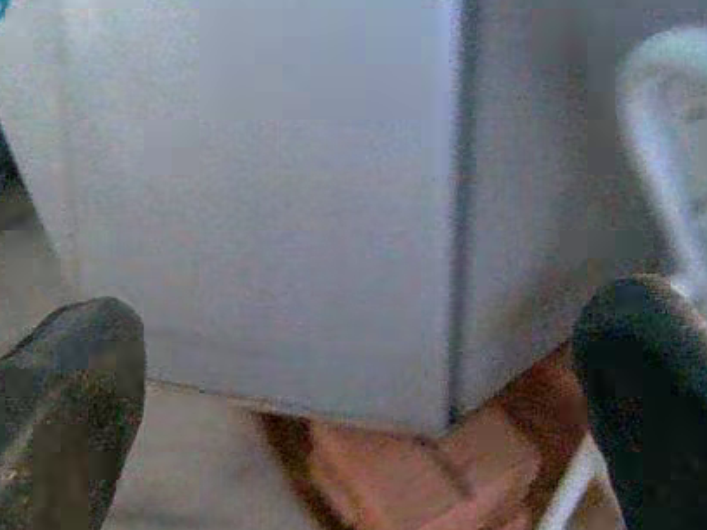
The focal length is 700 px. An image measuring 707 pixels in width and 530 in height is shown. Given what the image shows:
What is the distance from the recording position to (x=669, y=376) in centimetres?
7.9

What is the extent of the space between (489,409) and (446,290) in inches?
10.05

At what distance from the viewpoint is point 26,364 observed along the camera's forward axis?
0.238 feet

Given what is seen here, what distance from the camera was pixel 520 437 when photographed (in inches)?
31.63

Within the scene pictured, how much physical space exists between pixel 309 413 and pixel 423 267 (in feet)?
0.898

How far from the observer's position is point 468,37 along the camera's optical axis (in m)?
0.501

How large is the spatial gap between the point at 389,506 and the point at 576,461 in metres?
0.214

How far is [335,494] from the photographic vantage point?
0.834 meters

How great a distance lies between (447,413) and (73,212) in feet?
1.466

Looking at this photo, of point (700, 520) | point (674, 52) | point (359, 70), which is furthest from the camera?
point (359, 70)

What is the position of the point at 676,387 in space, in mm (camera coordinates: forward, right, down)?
(77, 35, 13)

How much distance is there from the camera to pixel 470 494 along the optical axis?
2.425 feet

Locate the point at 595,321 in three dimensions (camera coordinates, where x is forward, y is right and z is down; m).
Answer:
(0.101, 0.034, 0.008)

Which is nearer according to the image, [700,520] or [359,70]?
[700,520]

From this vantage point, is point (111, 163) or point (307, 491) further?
point (307, 491)

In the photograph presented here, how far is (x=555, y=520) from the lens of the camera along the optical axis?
2.232 feet

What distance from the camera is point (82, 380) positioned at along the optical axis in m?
0.073

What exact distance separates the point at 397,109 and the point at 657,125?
199 mm

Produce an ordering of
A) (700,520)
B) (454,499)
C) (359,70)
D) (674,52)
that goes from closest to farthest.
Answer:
(700,520), (674,52), (359,70), (454,499)

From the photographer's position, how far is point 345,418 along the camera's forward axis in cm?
79.0

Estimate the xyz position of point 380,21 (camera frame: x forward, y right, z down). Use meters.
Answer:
(0.506, 0.018, -0.171)

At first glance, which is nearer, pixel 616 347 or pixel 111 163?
pixel 616 347

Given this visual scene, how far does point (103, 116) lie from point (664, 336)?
2.032 feet
